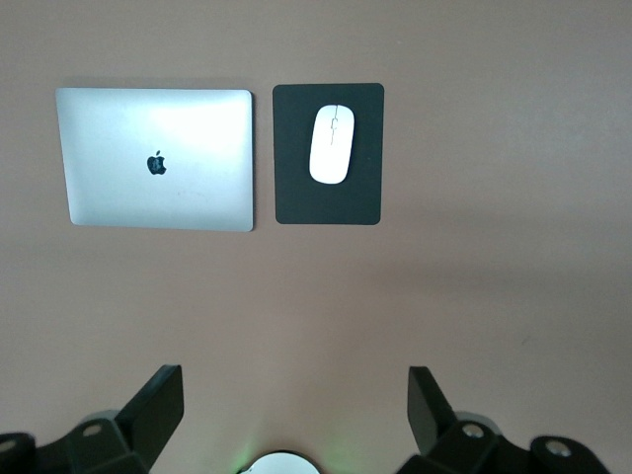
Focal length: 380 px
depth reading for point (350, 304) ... 62.8 centimeters.
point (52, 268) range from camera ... 64.6 centimeters.
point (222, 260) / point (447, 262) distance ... 36.1 centimeters.
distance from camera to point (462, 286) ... 61.0 centimeters.
